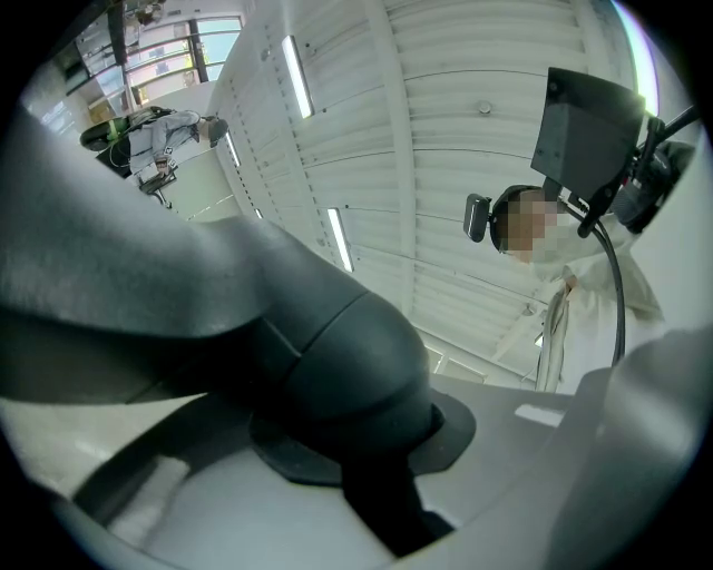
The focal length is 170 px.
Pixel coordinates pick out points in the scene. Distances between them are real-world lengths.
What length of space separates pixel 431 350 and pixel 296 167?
3.975 m

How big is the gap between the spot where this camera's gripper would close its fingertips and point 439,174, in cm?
184.9

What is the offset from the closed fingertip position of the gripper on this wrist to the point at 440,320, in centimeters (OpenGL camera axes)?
(145.3, -60.4, -256.6)

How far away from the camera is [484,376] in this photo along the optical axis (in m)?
2.214

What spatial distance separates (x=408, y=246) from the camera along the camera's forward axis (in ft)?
6.841

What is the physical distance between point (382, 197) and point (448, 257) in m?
1.101

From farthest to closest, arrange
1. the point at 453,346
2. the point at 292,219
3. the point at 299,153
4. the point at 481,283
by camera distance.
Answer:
the point at 292,219 > the point at 453,346 > the point at 299,153 > the point at 481,283

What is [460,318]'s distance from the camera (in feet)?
7.706

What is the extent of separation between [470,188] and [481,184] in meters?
0.112

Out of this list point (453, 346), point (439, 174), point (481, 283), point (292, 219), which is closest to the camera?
point (439, 174)

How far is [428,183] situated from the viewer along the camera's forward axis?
1.494m

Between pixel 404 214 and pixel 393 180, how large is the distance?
407 millimetres

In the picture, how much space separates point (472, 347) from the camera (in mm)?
2455

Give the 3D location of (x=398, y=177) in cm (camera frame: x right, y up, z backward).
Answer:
(43.1, 106.0, -151.5)

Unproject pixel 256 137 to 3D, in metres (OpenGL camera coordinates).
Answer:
(-2.063, 3.026, -2.547)

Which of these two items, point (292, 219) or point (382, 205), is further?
point (292, 219)

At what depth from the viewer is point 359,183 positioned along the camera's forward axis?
2.010 metres

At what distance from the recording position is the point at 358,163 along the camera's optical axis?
182.2 cm

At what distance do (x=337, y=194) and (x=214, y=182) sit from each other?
469.5 cm

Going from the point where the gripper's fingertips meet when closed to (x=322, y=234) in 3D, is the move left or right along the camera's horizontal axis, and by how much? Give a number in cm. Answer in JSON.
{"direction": "left", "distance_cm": 67.2}

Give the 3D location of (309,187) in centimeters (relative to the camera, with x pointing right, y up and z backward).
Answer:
(-81.1, 165.1, -265.2)

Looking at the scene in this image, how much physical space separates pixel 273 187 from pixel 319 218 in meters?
1.611

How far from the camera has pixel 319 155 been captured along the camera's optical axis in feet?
6.770

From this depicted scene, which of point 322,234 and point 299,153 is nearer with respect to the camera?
point 299,153

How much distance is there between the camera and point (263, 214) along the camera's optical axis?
4.740 m

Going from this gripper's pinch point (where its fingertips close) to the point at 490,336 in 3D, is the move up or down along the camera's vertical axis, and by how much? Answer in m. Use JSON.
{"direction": "down", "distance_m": 0.793}

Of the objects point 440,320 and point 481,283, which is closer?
point 481,283
